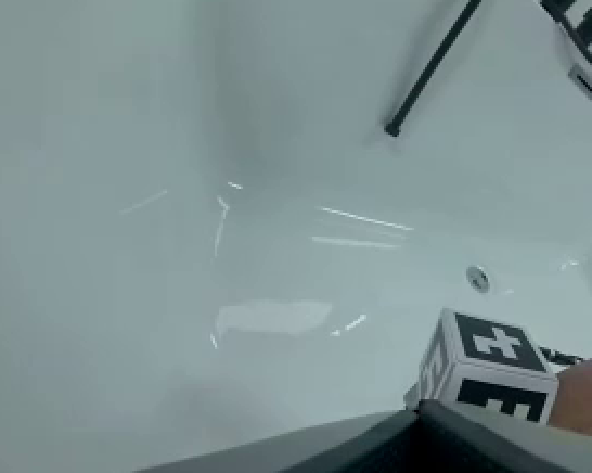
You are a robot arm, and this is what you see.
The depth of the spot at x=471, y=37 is 14 in.
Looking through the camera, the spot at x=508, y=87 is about 16 in away.
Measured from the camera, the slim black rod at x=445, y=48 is 14 in away.
